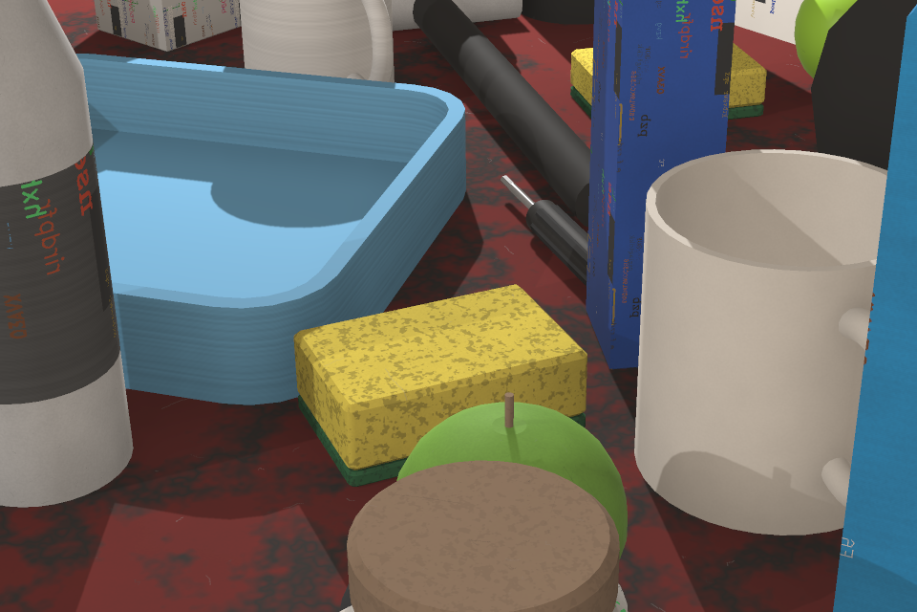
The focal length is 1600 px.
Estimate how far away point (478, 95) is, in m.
0.83
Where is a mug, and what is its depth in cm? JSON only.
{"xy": [757, 336], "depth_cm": 47.9}
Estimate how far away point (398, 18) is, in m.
0.94
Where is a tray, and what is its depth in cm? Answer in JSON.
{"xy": [259, 212], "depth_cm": 72.1}
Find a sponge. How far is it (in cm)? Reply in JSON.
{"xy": [430, 374], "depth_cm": 53.9}
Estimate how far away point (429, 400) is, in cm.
53.2
